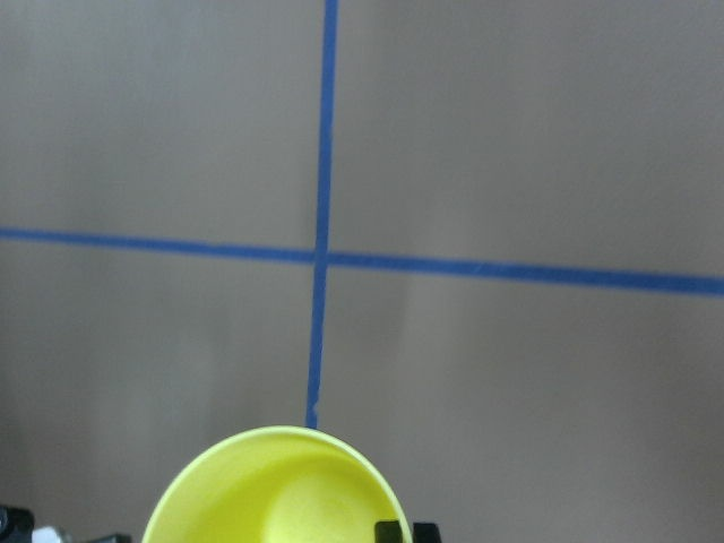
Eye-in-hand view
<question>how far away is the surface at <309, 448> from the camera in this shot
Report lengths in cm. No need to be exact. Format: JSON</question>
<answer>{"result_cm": 18}</answer>
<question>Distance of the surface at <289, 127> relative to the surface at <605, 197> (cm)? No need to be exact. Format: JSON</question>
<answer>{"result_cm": 22}</answer>
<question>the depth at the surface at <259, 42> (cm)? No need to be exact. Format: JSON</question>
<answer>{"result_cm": 39}</answer>
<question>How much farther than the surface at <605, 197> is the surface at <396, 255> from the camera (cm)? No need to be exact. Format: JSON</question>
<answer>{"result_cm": 5}</answer>
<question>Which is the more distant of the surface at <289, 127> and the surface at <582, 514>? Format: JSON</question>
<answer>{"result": "surface at <289, 127>"}</answer>
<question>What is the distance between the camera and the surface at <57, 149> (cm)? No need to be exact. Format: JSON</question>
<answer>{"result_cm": 48}</answer>
